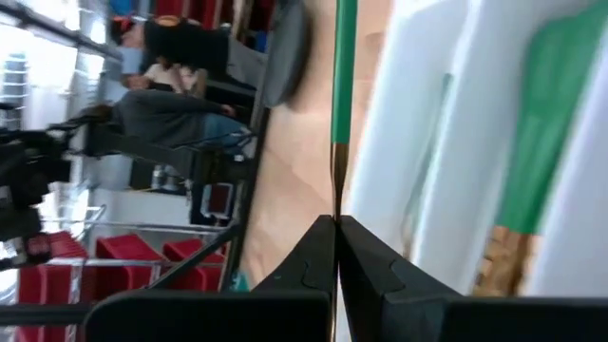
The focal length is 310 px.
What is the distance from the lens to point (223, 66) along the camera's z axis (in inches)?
93.11

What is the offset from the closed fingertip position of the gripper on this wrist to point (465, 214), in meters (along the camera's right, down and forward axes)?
(0.074, 0.004, 0.053)

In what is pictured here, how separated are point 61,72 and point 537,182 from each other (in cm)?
424.5

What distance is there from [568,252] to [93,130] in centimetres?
76.5

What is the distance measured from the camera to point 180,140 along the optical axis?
216.6 cm

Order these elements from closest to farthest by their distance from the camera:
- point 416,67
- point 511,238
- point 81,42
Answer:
point 511,238 → point 416,67 → point 81,42

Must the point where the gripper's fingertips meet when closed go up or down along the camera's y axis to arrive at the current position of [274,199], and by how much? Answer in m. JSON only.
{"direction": "down", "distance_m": 0.031}

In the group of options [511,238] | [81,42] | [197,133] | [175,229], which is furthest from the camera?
[81,42]

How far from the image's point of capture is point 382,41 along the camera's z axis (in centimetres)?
30.0

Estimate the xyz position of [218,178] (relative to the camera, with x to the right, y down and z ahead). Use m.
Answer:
(-0.189, 0.012, 0.672)

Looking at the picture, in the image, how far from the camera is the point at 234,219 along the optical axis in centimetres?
72.8

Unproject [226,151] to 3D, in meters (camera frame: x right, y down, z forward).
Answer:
(-0.174, -0.047, 0.676)

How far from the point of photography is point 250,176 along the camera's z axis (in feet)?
2.27

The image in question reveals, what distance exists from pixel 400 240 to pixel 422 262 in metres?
0.05

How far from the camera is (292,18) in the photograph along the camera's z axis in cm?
54.6

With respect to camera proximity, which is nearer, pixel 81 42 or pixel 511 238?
pixel 511 238

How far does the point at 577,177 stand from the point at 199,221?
2700 millimetres

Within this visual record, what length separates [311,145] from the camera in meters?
0.43

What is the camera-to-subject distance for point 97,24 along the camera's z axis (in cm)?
339.7

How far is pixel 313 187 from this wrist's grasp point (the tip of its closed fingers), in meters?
0.29

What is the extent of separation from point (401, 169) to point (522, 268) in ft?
0.30

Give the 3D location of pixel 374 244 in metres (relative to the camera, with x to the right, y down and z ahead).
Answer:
(0.018, 0.019, 0.080)

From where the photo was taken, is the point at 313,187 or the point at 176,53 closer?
the point at 313,187

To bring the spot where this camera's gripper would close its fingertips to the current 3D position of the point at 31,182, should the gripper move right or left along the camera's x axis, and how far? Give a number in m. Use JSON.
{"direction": "left", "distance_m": 0.316}

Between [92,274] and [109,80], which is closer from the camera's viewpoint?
[92,274]

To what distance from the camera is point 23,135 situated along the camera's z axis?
34.2 cm

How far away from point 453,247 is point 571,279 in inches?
2.23
